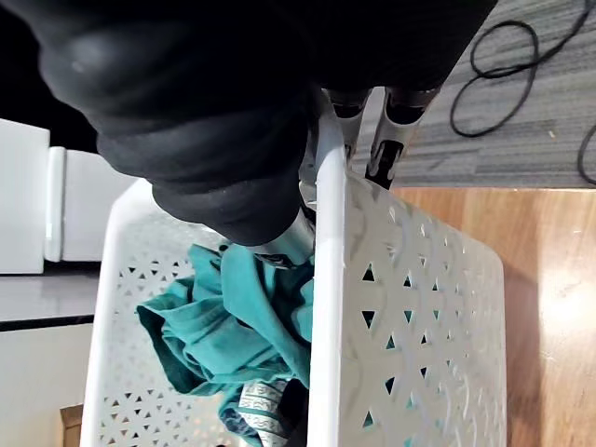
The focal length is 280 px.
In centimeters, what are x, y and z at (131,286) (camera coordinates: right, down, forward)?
(-12.2, 3.9, 21.5)

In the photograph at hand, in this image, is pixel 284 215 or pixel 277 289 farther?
pixel 277 289

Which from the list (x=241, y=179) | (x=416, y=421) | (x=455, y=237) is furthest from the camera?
(x=455, y=237)

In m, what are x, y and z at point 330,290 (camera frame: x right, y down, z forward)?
(0.009, 0.013, 0.066)

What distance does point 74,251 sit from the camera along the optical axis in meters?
0.397

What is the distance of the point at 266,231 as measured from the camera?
8.0 centimetres

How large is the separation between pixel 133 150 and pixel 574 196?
0.200m

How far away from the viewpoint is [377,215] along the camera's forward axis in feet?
0.272

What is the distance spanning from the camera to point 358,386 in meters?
0.068

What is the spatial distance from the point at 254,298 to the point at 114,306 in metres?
0.134

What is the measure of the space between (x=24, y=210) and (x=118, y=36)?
0.457 m

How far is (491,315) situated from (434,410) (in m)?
0.077

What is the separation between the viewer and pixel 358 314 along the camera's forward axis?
70 mm

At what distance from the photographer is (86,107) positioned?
0.147 feet

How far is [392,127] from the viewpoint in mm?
118

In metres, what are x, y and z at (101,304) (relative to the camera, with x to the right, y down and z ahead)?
(-0.140, 0.050, 0.206)

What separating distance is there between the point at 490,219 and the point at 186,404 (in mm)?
273

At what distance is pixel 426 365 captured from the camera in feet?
0.323

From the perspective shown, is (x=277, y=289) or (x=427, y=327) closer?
(x=427, y=327)

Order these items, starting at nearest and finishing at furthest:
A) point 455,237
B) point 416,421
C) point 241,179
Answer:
point 241,179, point 416,421, point 455,237

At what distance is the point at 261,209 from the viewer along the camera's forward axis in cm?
6.9

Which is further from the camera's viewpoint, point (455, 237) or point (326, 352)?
point (455, 237)

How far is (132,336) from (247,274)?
137 mm
